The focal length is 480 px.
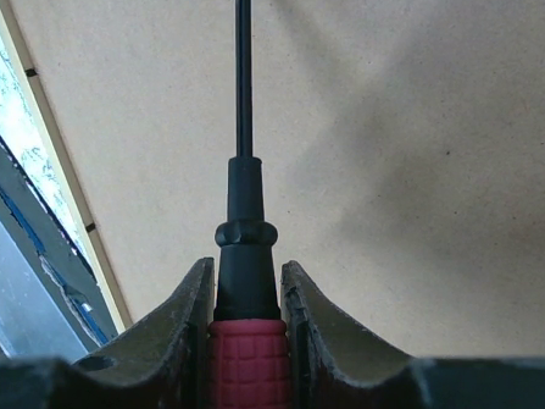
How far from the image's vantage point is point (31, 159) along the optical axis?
13.97 inches

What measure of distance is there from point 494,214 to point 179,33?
0.408ft

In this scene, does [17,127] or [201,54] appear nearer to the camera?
[201,54]

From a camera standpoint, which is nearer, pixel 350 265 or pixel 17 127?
pixel 350 265

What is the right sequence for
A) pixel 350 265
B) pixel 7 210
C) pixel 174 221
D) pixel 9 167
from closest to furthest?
1. pixel 350 265
2. pixel 174 221
3. pixel 9 167
4. pixel 7 210

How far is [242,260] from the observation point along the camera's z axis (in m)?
0.114

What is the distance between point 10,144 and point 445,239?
1.159 feet

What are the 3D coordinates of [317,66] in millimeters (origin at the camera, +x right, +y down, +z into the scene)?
(13, -41, 143)

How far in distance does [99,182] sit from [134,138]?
58mm

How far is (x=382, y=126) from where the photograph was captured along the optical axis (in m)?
0.137

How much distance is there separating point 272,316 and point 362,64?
7.3cm

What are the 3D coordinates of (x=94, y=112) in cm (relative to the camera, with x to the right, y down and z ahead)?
(-9.2, -4.7, 24.3)

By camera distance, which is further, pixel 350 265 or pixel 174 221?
pixel 174 221

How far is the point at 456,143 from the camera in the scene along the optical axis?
0.125m

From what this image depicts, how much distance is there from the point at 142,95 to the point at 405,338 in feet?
0.480

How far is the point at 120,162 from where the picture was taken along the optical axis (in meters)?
0.246

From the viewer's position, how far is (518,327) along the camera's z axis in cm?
13.4

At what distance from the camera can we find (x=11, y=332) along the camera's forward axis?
66.7 centimetres

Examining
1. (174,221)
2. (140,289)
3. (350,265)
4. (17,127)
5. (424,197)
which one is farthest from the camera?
(17,127)

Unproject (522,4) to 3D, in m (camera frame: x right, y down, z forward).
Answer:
(0.053, -0.042, 0.103)

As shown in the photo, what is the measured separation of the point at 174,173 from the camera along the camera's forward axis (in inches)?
8.52

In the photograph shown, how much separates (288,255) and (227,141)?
5.0 cm

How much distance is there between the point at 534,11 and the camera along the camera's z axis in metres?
0.103
